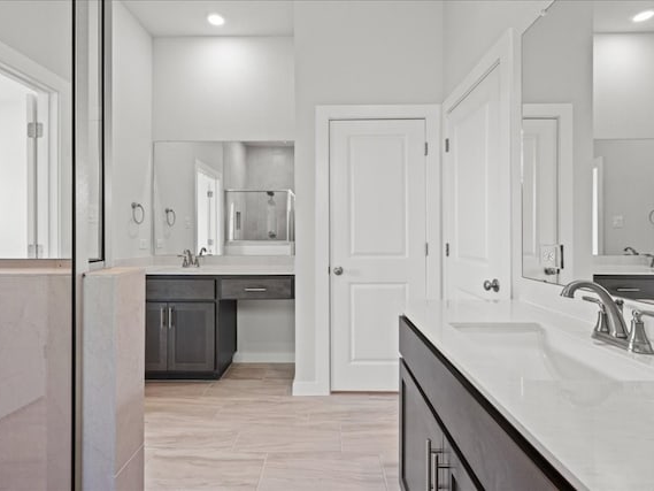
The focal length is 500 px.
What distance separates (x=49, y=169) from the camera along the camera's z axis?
1212 millimetres

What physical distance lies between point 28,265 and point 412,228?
8.94 feet

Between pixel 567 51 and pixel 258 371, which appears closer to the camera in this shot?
pixel 567 51

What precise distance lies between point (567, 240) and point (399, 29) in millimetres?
2379

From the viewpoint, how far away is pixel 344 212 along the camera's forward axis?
353 cm

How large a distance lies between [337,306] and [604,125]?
233 cm

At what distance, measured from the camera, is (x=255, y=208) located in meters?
4.29

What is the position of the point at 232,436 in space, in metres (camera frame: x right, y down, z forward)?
(-0.52, 1.05, 2.74)

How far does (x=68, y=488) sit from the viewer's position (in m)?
1.38

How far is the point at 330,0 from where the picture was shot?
138 inches

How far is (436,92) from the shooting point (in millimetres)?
3504

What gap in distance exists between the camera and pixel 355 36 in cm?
352

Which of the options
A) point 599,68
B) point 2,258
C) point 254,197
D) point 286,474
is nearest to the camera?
point 2,258

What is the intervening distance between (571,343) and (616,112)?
67 centimetres

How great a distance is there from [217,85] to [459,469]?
13.0 feet

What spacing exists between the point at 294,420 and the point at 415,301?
1.37 meters

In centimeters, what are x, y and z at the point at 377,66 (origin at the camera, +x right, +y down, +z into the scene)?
(36, -126, 352)

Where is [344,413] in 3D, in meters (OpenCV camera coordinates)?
(0.11, 1.05, 3.13)

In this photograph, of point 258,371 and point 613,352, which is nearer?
point 613,352

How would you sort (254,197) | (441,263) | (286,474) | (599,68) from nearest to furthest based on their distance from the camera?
1. (599,68)
2. (286,474)
3. (441,263)
4. (254,197)

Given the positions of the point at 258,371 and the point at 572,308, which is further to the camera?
the point at 258,371

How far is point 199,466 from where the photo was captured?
237cm

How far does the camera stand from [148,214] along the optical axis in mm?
4281
